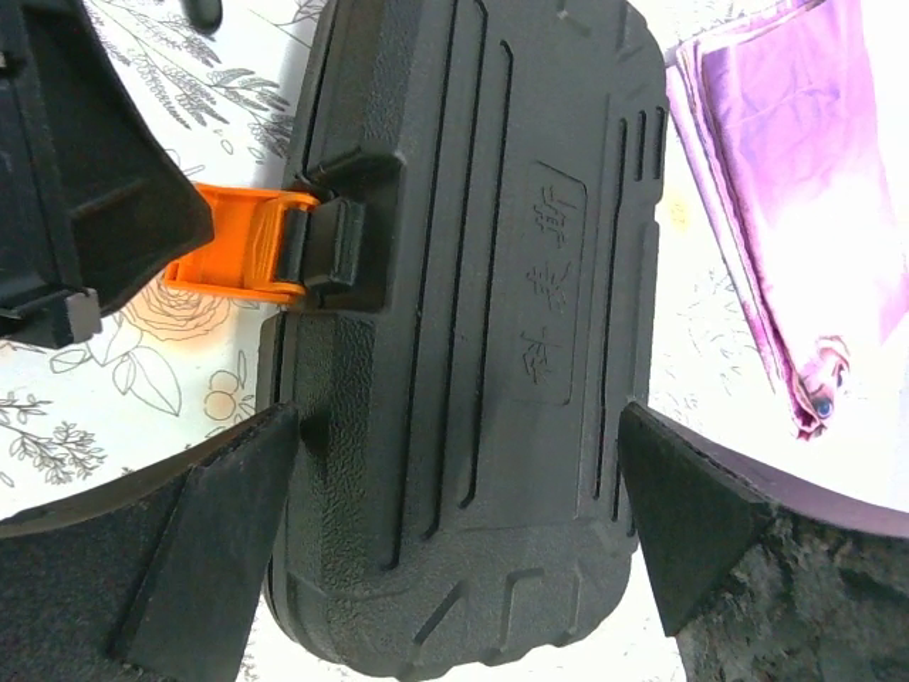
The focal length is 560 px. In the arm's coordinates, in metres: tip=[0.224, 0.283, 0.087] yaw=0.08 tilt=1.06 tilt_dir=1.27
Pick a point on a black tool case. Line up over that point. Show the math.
Black tool case: at (462, 358)
Spot straight below the gripper: (446, 415)
Gap right in the image ≈ 0.005 m
Gap up in the image ≈ 0.017 m
Image right, in the arm's axes = (cos(yaw), sin(yaw)) = (cos(0.08), sin(0.08)) = (0.997, 0.080)
Image up, in the arm's axes = (-sin(yaw), cos(yaw)) = (-0.080, 0.997)
Move = gap right × image right + gap up × image up = 0.005 × (0.997, 0.080) + 0.017 × (-0.080, 0.997) = (0.004, 0.017) m
Target = tip + move = (0.224, 0.283) + (0.004, 0.017) = (0.228, 0.300) m
Length of the move = √(0.004² + 0.017²) = 0.017 m
Lined up before the move (within 0.02 m)? 0.017 < 0.02, so yes
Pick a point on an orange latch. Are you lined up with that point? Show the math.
Orange latch: at (235, 266)
Spot straight below the gripper: (446, 415)
Gap right in the image ≈ -0.046 m
Gap up in the image ≈ 0.046 m
Image right, in the arm's axes = (cos(yaw), sin(yaw)) = (cos(0.08), sin(0.08)) = (0.997, 0.080)
Image up, in the arm's axes = (-sin(yaw), cos(yaw)) = (-0.080, 0.997)
Move = gap right × image right + gap up × image up = -0.046 × (0.997, 0.080) + 0.046 × (-0.080, 0.997) = (-0.050, 0.042) m
Target = tip + move = (0.224, 0.283) + (-0.050, 0.042) = (0.174, 0.325) m
Length of the move = √((-0.050)² + 0.042²) = 0.065 m
Lined up (within 0.02 m)? 0.065 ≥ 0.02, so no
